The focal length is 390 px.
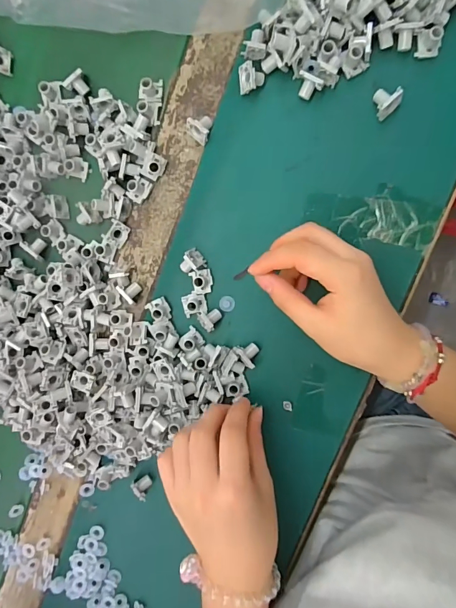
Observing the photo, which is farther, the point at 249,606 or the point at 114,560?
the point at 114,560

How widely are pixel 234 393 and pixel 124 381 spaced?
0.100 metres

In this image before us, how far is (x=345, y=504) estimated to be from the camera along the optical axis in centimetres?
42.3

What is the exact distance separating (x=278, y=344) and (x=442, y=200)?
176mm

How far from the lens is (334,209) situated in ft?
1.066

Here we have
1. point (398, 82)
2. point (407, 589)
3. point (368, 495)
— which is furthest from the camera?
point (368, 495)

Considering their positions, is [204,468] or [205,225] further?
[205,225]

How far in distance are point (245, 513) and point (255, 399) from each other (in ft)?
0.320

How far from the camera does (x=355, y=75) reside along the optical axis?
1.030 ft

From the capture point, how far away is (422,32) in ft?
0.988

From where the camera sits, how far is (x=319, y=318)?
27.8 cm

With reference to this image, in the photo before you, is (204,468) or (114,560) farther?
(114,560)

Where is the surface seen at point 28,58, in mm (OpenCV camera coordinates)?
(-183, -225, 359)

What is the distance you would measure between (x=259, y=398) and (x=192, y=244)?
147 millimetres

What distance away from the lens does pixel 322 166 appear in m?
0.324

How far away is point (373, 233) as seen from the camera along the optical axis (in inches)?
12.68

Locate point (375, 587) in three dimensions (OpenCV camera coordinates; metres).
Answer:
(0.094, 0.181, 0.250)

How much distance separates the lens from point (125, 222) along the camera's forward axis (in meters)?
0.348

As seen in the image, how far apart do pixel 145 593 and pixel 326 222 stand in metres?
0.390

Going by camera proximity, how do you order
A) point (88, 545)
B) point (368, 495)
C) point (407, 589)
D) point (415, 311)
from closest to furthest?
point (407, 589) → point (88, 545) → point (368, 495) → point (415, 311)

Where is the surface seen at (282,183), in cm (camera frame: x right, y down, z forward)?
(4.6, -10.1, 32.8)

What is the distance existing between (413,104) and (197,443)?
1.020 ft

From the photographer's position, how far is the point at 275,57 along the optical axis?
1.012 ft
